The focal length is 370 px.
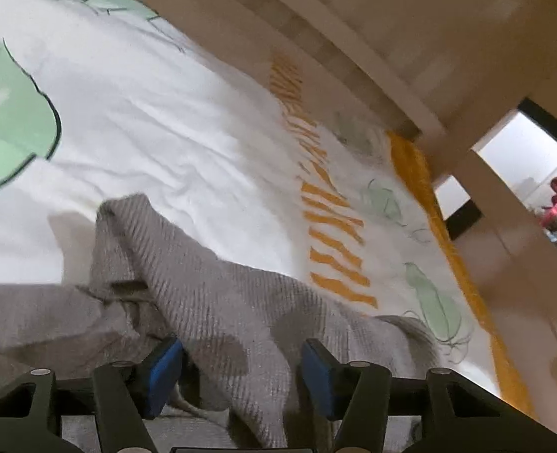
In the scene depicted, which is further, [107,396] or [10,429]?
[107,396]

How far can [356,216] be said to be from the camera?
517mm

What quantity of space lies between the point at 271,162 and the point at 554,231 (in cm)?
125.5

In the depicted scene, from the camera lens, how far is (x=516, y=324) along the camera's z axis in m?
0.702

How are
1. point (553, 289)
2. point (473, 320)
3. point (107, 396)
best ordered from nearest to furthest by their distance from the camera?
point (107, 396) < point (473, 320) < point (553, 289)

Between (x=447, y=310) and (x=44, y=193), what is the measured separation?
557 millimetres

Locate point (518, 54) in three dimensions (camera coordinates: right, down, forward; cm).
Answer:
(83.4, -60.4, 97.2)

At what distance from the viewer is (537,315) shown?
2.187ft

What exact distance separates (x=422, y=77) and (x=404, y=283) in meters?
0.821

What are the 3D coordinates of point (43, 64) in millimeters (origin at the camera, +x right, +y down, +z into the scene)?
(-222, -165, 283)

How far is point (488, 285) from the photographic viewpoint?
2.655 ft

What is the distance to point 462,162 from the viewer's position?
1.034 meters

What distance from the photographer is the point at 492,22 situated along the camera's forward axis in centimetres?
91.9

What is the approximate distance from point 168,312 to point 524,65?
132.5 cm

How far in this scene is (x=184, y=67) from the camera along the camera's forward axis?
1.477 feet

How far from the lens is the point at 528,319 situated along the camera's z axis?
68.1cm

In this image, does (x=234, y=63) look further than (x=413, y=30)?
No

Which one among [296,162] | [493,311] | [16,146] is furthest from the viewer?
[493,311]

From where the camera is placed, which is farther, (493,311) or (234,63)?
(493,311)

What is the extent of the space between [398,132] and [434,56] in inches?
11.16

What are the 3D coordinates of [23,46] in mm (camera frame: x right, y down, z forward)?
(-251, -193, 278)

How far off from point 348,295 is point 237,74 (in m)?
0.416

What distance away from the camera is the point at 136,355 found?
14.9cm
